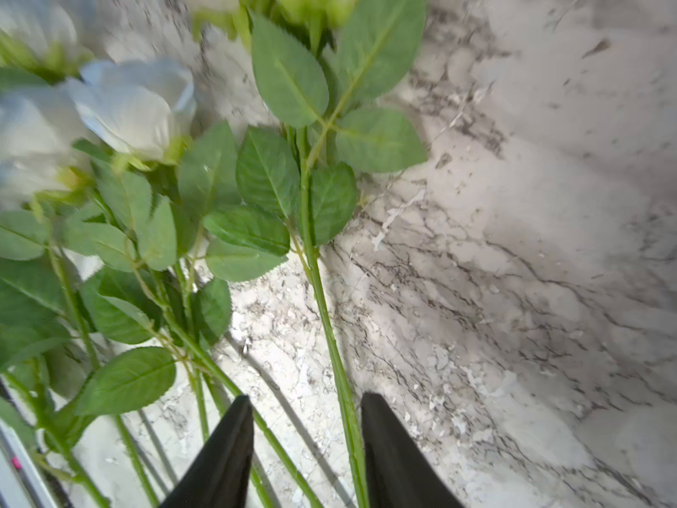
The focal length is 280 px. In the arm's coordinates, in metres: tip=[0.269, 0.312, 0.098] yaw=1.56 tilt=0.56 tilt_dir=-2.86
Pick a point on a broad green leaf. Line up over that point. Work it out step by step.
Broad green leaf: pixel (136, 378)
Going straight down, the gripper lands at: (327, 348)
Offset right in the image: about -0.115 m
Offset up in the image: about -0.016 m
Image right, in the arm's axes = (cos(yaw), sin(yaw)) = (cos(1.56), sin(1.56)) = (0.011, 1.000)
Image up, in the arm's axes = (-sin(yaw), cos(yaw)) = (-1.000, 0.011)
Move = offset right * image right + offset up * image up = -0.115 * (0.011, 1.000) + (-0.016) * (-1.000, 0.011) = (0.015, -0.115) m
Goal = tip + move = (0.269, 0.312) + (0.015, -0.115) = (0.284, 0.197) m
Distance to move = sqrt(0.015^2 + (-0.115)^2) = 0.116 m
Lined up to begin with (within 0.02 m)? 0.116 >= 0.02, so no
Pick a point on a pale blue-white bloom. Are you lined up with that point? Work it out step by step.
Pale blue-white bloom: pixel (133, 99)
Going straight down, the gripper lands at: (327, 348)
Offset right in the image: about -0.095 m
Offset up in the image: about 0.128 m
Image right, in the arm's axes = (cos(yaw), sin(yaw)) = (cos(1.56), sin(1.56)) = (0.011, 1.000)
Image up, in the arm's axes = (-sin(yaw), cos(yaw)) = (-1.000, 0.011)
Move = offset right * image right + offset up * image up = -0.095 * (0.011, 1.000) + 0.128 * (-1.000, 0.011) = (-0.129, -0.094) m
Goal = tip + move = (0.269, 0.312) + (-0.129, -0.094) = (0.140, 0.218) m
Distance to move = sqrt((-0.129)^2 + (-0.094)^2) = 0.160 m
Lined up (within 0.02 m)? 0.160 >= 0.02, so no
